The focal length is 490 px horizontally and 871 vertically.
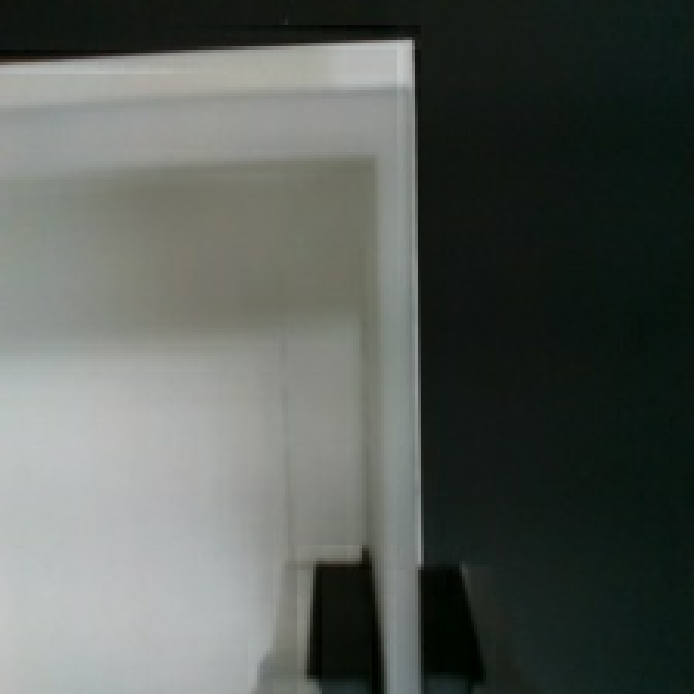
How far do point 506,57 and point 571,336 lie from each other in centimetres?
6.4

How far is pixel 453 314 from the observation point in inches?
7.15

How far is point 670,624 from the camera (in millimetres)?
203

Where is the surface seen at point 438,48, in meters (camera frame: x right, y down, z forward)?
(0.030, -0.058, 0.173)

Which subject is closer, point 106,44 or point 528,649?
point 106,44

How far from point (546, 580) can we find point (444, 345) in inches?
2.73

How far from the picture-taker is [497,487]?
0.623 ft

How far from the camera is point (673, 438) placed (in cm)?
19.6

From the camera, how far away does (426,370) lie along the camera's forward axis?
18.0 centimetres

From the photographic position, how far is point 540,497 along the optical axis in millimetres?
192

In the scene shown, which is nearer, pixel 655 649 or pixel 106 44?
pixel 106 44

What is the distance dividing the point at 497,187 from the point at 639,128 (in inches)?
2.20

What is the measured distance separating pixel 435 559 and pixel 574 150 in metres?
0.100

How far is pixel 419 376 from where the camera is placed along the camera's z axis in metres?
0.179

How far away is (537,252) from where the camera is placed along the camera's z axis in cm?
18.3

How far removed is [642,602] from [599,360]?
2.43 inches

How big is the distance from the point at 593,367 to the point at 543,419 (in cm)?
2.2

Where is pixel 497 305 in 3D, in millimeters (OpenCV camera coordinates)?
(54, -8, 183)

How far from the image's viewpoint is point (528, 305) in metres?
0.184

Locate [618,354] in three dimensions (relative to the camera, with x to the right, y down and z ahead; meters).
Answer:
(0.103, 0.003, 0.190)
